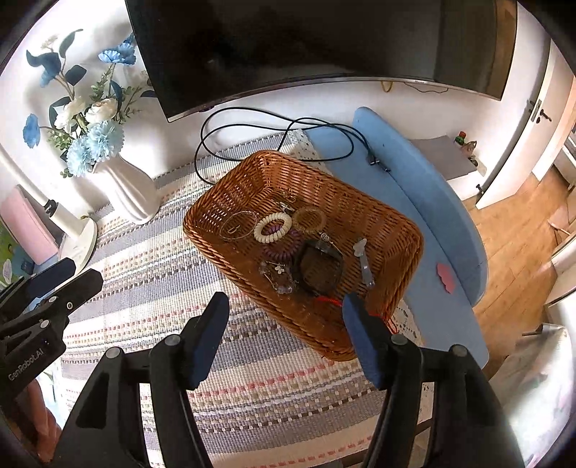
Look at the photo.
| range to the spot at pixel column 301, row 347 | 25.7 cm |
| distant one of the spot at pixel column 338, row 353, the spot at pixel column 457, row 162 | The spot at pixel column 457, row 162 |
| the spot at pixel column 365, row 264 distance to camera | 27.5 cm |
| spatial distance the spot at pixel column 210, row 173 to the spot at pixel column 365, row 264 | 34.3 cm |
